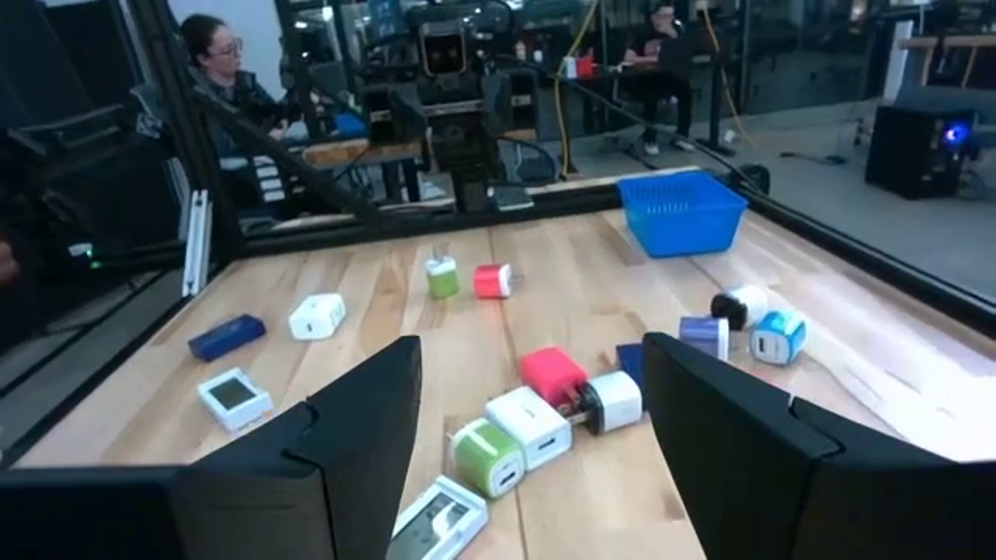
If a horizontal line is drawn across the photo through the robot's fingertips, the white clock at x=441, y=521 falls below it.
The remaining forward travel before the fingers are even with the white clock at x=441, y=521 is 11.2 cm.
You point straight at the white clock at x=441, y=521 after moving 4.0 cm left and 16.4 cm down.
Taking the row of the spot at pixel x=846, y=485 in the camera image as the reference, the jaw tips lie above it.
